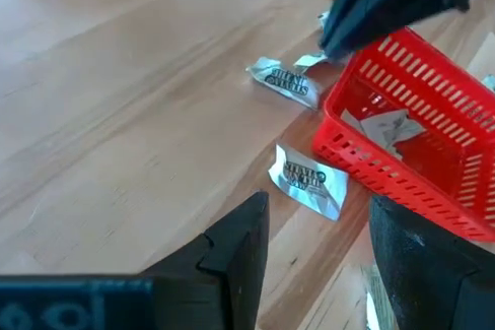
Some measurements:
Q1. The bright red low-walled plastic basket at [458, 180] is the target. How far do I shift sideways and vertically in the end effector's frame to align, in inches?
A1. Right by 5.1 inches, then down by 2.3 inches

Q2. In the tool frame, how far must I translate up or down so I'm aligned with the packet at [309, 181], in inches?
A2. Down by 1.5 inches

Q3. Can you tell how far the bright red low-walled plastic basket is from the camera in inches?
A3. Roughly 10.9 inches

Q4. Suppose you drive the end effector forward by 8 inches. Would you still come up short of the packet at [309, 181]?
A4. No

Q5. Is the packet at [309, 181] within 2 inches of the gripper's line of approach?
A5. Yes

